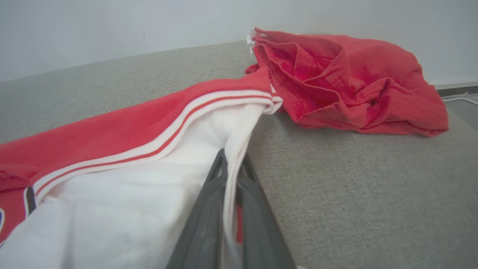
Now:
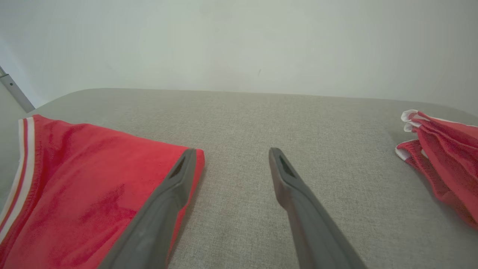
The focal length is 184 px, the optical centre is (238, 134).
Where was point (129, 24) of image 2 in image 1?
out of view
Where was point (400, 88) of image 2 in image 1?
[285, 26]
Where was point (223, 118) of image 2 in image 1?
[73, 88]
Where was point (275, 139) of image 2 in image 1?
[125, 96]
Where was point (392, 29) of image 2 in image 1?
out of view
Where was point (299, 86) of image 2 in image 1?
[191, 42]
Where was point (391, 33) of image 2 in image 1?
out of view
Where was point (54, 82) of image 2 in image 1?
out of view
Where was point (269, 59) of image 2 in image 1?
[147, 16]
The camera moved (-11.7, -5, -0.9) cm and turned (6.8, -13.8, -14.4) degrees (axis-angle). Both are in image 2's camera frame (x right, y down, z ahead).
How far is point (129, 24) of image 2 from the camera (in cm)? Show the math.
Match in image 1: out of view, so can't triangulate
Depth by eye ~ 52.9 cm
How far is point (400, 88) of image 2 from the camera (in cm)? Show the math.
Match in image 1: (285, 26)
Lens distortion: too large to triangulate
Depth by eye ~ 42.7 cm
